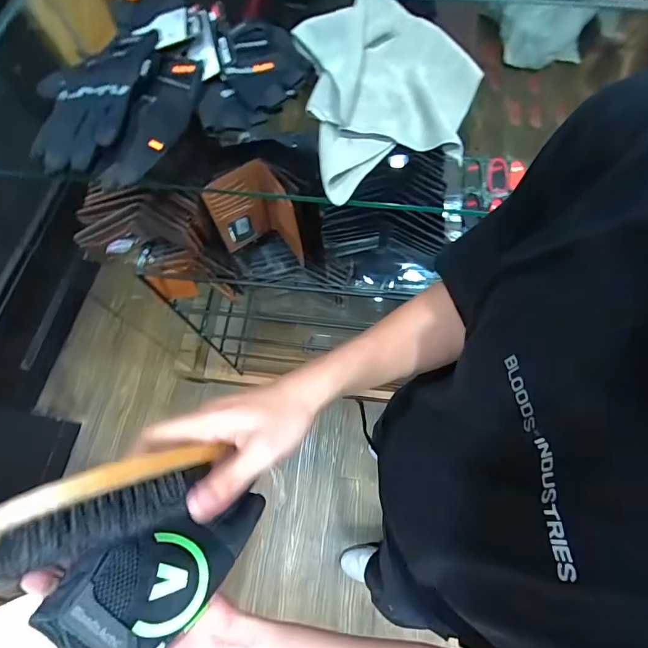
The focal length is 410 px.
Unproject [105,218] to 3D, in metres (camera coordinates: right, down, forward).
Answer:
(-0.375, -0.183, 0.711)

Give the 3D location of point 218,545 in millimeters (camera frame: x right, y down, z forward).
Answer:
(-88, 186, 352)

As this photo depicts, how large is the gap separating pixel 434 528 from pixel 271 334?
2.818 ft

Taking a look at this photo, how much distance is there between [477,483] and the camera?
0.939 feet

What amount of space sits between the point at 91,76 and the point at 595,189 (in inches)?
22.97

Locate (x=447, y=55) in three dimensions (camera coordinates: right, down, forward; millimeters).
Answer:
(156, -341, 497)

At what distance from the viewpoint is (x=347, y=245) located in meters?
0.730

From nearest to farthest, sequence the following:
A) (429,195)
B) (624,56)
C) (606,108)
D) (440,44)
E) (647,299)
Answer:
(647,299)
(606,108)
(440,44)
(429,195)
(624,56)

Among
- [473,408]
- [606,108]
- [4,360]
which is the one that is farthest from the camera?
[4,360]

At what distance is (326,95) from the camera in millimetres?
458

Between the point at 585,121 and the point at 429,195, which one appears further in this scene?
the point at 429,195

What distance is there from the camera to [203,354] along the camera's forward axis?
1483 millimetres

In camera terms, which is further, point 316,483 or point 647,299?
point 316,483

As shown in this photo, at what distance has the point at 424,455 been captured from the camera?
1.271 feet

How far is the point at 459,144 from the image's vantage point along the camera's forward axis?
0.448m

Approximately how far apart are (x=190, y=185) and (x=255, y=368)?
2.860ft

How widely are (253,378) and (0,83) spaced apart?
106.5cm

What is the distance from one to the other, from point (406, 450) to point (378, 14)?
0.536m

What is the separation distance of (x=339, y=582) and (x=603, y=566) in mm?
1415

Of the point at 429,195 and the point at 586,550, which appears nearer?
the point at 586,550

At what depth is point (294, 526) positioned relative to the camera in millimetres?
1411

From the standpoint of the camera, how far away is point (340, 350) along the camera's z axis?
368 millimetres

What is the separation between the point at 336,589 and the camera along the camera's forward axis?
4.500 feet
